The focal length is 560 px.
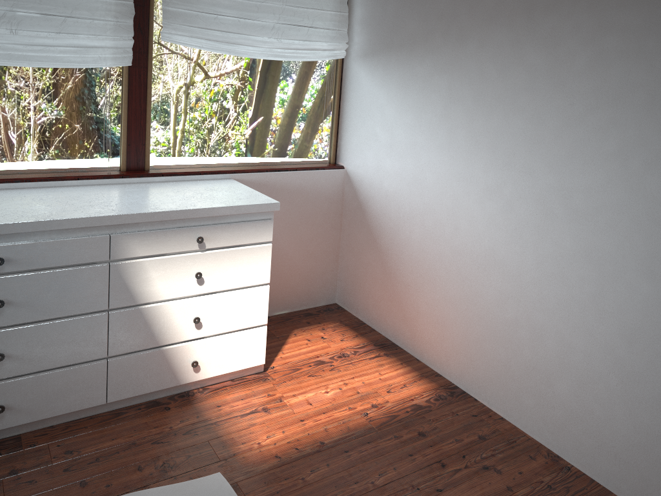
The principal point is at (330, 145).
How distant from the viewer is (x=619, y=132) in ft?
6.97

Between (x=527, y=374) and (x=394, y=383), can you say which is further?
(x=394, y=383)

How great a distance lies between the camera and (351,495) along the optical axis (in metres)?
2.05

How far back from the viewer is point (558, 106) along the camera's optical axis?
234cm

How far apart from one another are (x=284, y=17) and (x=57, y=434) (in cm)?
231

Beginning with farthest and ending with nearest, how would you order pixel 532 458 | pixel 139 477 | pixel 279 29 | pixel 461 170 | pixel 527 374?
pixel 279 29
pixel 461 170
pixel 527 374
pixel 532 458
pixel 139 477

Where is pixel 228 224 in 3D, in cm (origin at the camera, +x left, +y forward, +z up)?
(47, 258, -36)

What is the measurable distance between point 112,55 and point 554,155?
2.12 m

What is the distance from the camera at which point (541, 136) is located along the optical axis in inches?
94.8

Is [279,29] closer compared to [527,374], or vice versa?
[527,374]

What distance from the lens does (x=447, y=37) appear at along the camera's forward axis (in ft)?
9.41

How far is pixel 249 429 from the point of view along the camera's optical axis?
93.7 inches

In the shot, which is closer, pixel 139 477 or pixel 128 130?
pixel 139 477

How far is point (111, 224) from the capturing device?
90.2 inches

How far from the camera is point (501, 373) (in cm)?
260

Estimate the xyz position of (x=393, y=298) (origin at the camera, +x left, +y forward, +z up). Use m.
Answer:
(-0.36, 3.25, -0.88)

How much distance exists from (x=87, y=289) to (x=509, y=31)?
212 centimetres

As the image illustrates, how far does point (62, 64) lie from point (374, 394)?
2171mm

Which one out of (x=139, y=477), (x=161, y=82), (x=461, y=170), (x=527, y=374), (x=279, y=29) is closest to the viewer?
(x=139, y=477)

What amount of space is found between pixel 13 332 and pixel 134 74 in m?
1.36

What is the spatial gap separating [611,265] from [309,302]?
1.99m

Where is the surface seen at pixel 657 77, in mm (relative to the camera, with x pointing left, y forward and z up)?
(-1164, 2006, 244)

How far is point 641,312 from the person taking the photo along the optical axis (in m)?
2.06
